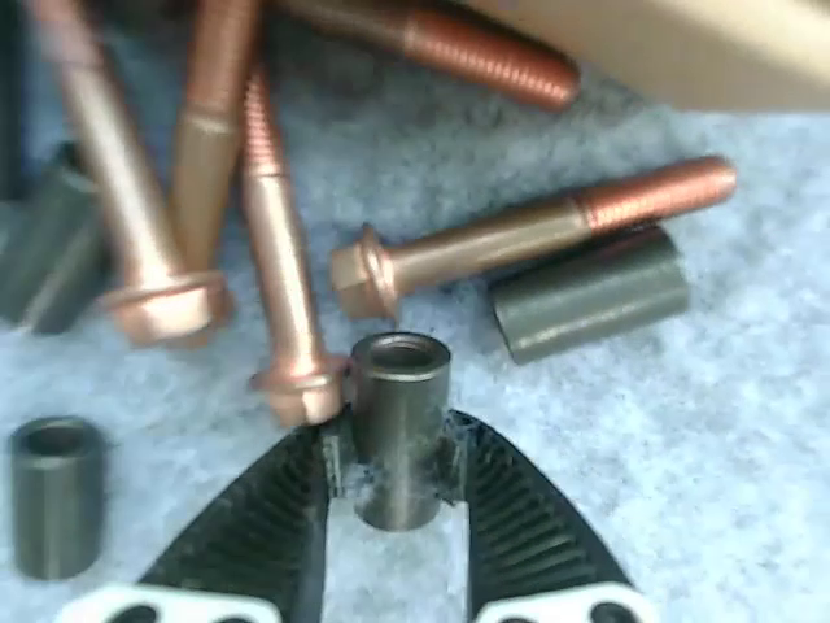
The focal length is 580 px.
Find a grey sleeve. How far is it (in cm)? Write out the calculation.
Location: (590, 296)
Edge pixels: (498, 323), (681, 262)
Size in pixels = √((681 − 498)² + (323 − 262)²) = 193 px
True size ≈ 3.7 cm
Distance = focal length × true size ÷ size in pixels = 580 × 3.7 ÷ 193 = 11.1 cm
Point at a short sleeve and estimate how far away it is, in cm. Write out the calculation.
Location: (56, 493)
Edge pixels: (59, 417), (59, 579)
Size in pixels = 579 − 417 = 162 px
True size ≈ 3.7 cm
Distance = focal length × true size ÷ size in pixels = 580 × 3.7 ÷ 162 = 13.2 cm
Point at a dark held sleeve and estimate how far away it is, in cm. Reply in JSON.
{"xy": [401, 382], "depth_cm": 10.1}
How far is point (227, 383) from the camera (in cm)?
13.3
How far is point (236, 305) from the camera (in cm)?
12.6
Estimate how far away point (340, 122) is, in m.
0.11
